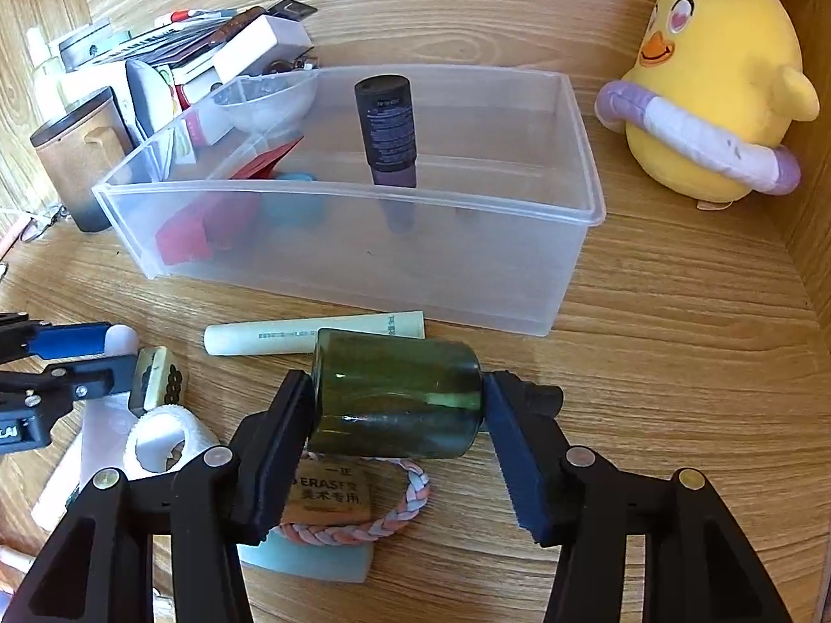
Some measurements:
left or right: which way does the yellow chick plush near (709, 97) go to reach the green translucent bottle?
left
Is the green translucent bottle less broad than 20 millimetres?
no
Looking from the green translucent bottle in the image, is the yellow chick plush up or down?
up
